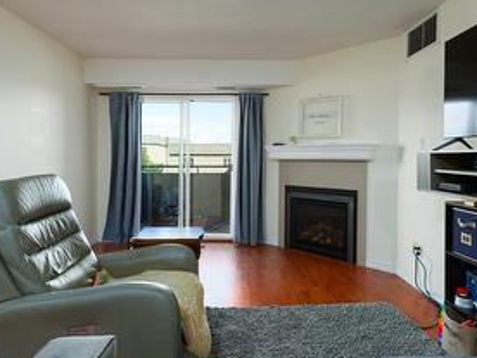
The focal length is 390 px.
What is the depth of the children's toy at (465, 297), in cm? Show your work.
Edge pixels: (464, 286), (464, 311)
True span: about 14.6 cm
Span in the image = 311 - 286 = 25 px
Distance from the camera = focal length * true span / span in the image = 390 * 14.6 / 25 = 227.8 cm
